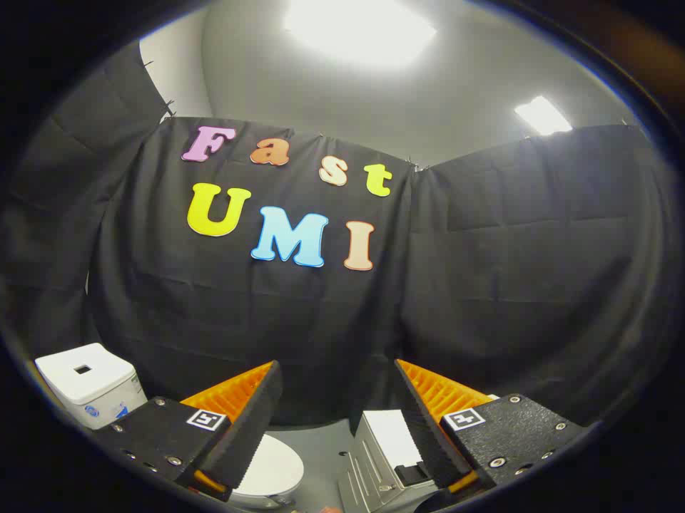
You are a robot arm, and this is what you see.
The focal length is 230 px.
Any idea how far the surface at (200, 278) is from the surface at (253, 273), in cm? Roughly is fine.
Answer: About 28 cm
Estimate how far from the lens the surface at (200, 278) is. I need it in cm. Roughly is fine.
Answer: About 100 cm
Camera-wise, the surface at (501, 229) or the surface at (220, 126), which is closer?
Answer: The surface at (501, 229)
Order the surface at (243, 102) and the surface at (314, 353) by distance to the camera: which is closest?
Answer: The surface at (314, 353)
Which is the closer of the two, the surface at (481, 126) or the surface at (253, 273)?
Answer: The surface at (253, 273)
